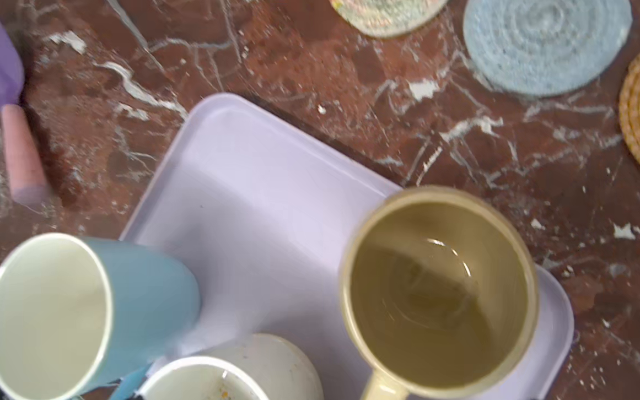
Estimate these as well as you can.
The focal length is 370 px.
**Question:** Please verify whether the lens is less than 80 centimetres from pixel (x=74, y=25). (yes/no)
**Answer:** Yes.

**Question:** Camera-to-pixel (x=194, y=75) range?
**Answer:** ~33.1 centimetres.

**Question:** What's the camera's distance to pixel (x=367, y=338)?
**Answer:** ~17.8 centimetres.

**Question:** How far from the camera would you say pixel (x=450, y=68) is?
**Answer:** ~27.6 centimetres.

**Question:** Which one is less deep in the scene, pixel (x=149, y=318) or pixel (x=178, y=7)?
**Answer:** Pixel (x=149, y=318).

